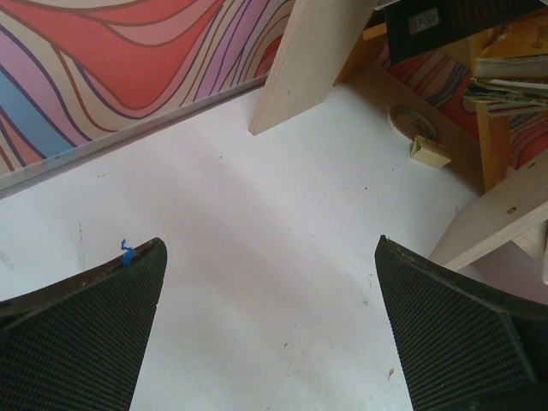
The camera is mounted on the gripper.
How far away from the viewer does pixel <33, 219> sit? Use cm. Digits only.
26.6
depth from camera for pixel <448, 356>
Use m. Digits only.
0.088
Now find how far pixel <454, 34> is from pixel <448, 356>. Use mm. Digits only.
374
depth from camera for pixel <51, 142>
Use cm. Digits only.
34.6
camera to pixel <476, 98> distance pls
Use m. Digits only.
0.376
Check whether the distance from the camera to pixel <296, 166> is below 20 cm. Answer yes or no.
no
